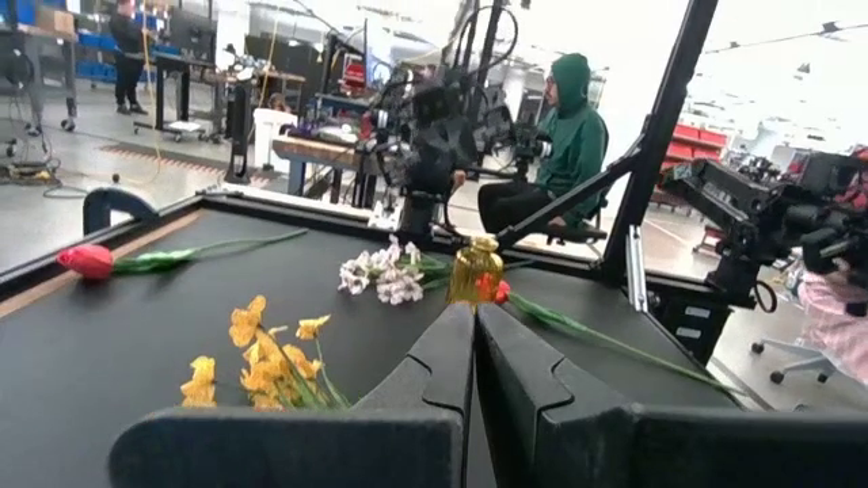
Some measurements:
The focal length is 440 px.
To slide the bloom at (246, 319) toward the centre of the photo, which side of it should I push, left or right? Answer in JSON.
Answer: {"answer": "left"}
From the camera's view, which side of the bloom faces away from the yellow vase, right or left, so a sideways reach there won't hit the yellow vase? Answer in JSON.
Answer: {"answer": "left"}
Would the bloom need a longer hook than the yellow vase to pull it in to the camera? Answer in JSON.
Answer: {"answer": "no"}
